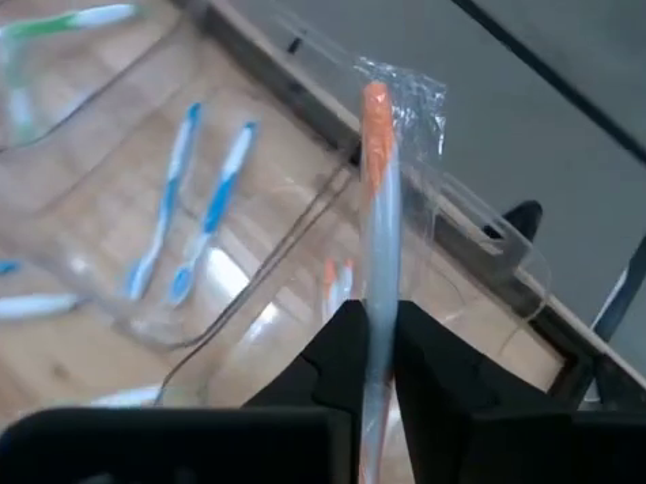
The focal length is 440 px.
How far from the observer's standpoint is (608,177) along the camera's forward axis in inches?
59.36

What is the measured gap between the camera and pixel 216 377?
0.353 m

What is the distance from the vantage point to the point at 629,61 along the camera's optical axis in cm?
173.1

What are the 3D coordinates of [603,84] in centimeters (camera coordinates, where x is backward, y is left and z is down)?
(-165.4, -107.6, -60.3)

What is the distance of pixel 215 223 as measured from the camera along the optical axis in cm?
38.5

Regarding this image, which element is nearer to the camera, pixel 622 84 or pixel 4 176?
pixel 4 176

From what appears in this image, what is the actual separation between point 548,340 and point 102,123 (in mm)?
462

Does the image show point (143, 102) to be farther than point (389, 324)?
Yes

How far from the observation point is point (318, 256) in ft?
1.316

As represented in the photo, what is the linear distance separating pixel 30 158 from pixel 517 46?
5.662 ft

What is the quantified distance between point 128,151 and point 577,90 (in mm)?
1720

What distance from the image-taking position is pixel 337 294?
1.259 ft

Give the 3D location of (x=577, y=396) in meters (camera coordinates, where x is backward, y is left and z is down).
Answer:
(-0.397, -0.234, 0.142)

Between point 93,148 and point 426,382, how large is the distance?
39.9cm

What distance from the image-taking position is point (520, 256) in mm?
401

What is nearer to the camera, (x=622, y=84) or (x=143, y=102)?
(x=143, y=102)

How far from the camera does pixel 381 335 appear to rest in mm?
95

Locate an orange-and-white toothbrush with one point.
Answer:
[377,188]
